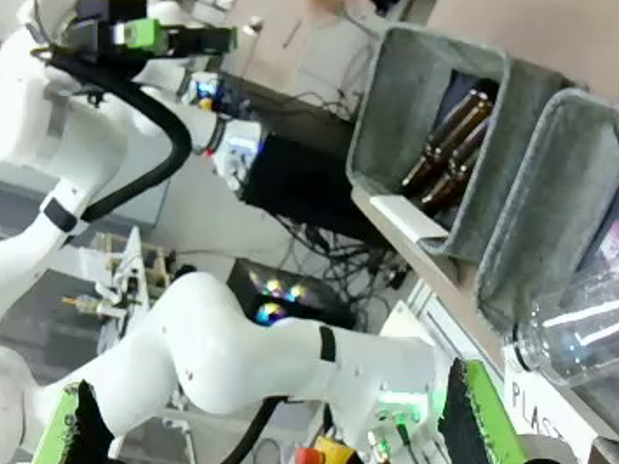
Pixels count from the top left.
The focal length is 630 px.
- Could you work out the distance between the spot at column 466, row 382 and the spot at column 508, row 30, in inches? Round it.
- ~29in.
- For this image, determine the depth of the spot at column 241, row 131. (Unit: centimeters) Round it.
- ~191cm.
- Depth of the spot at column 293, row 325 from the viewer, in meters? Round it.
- ~0.88m.
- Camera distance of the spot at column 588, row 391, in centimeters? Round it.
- ~51cm.
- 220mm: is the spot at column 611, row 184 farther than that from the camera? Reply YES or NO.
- YES.
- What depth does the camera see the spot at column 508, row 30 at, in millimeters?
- ~766mm.
